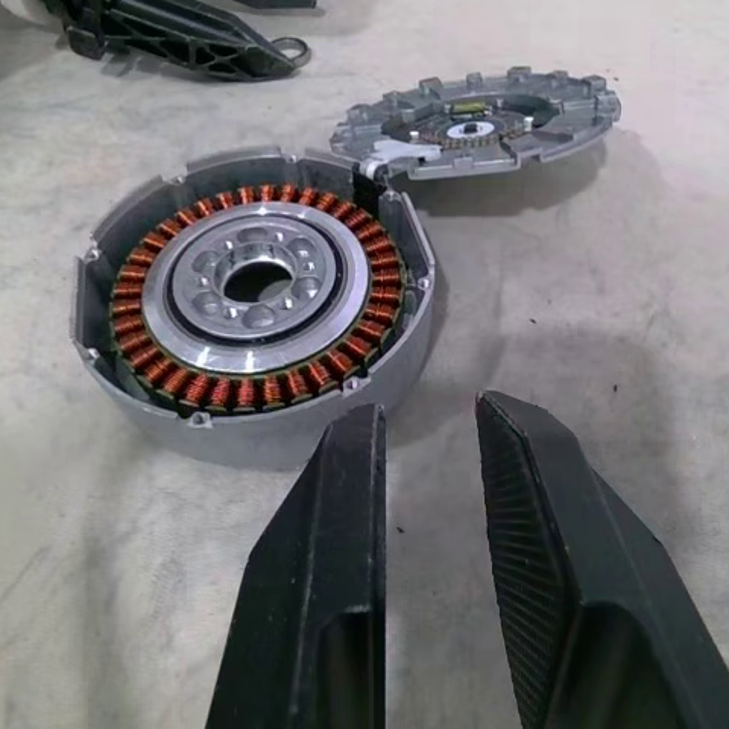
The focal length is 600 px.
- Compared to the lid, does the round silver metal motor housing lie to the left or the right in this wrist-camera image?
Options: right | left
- left
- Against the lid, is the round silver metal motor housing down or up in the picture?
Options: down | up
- down
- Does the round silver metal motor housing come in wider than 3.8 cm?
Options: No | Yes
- Yes
